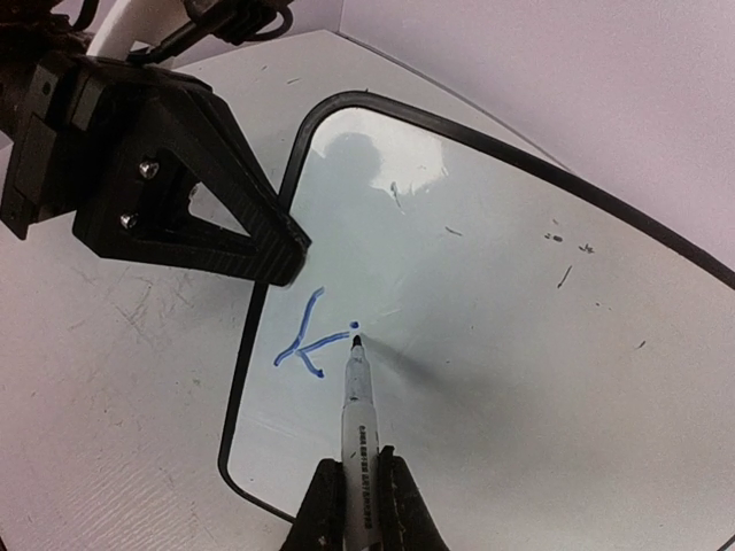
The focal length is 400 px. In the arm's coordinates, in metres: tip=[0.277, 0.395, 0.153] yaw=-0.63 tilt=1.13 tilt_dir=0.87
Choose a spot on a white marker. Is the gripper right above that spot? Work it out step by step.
White marker: at (358, 413)
Going straight down, the gripper lands at: (367, 476)
Gap right in the picture ≈ -0.002 m
Gap up in the picture ≈ 0.017 m
Picture right, in the arm's axes = (cos(yaw), sin(yaw)) = (cos(-0.63), sin(-0.63)) = (0.808, -0.589)
Picture up, in the arm's axes = (-sin(yaw), cos(yaw)) = (0.589, 0.808)
Move = gap right × picture right + gap up × picture up = -0.002 × (0.808, -0.589) + 0.017 × (0.589, 0.808) = (0.008, 0.015) m
Target = tip + move = (0.277, 0.395) + (0.008, 0.015) = (0.285, 0.410) m
Length of the move = √(0.008² + 0.015²) = 0.017 m
Lined up (within 0.02 m)? 0.017 < 0.02, so yes
